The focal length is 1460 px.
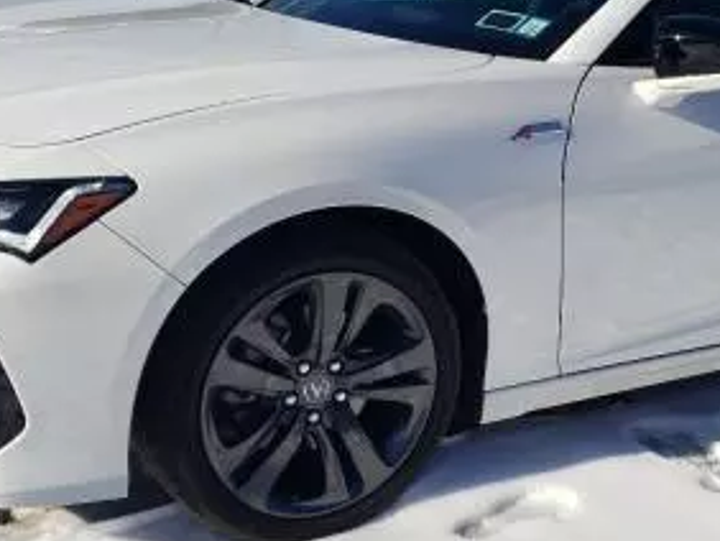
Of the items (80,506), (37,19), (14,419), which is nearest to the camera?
(14,419)

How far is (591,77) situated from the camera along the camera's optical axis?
11.6 ft

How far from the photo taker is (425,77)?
343 centimetres

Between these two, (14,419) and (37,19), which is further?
(37,19)

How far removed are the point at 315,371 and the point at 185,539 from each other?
49 cm

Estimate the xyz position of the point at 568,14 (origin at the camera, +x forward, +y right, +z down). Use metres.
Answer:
(3.70, 0.53, -0.65)

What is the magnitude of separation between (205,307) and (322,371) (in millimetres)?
359

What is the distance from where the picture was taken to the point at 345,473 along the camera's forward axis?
3.38m

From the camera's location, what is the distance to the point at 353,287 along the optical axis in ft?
10.7

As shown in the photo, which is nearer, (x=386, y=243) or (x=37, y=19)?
(x=386, y=243)

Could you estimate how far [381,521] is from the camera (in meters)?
3.45

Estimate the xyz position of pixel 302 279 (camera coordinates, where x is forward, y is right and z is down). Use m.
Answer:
(3.19, -0.12, 0.02)

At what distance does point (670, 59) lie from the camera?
3.54 meters

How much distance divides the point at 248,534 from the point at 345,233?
0.70m

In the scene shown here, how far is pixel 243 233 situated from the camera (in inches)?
121

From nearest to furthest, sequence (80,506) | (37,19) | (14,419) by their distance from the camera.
(14,419) < (80,506) < (37,19)

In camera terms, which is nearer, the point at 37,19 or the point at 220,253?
the point at 220,253

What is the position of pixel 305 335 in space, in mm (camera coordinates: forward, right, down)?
(3271, -121, 145)

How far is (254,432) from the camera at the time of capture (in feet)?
10.7

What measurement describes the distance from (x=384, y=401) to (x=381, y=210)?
461 millimetres

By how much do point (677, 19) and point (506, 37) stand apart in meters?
0.43

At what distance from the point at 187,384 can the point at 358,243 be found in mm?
492

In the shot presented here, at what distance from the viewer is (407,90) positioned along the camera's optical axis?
336 cm
